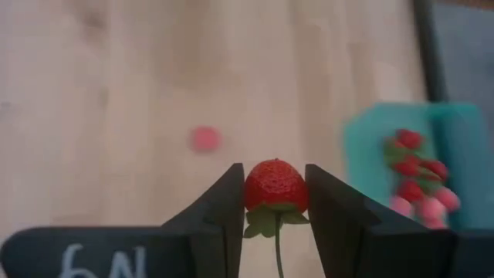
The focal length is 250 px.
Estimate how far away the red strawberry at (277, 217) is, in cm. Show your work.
Actual size ≈ 2.3 cm
Edge pixels: (246, 217), (307, 218)
Size in pixels = √((307 - 246)² + (218 - 217)²) = 61 px
Depth = focal length × actual size / size in pixels = 250 × 2.3 / 61 = 9.4 cm
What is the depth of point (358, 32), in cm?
39.3
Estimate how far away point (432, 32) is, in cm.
42.2
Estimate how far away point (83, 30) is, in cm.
27.4
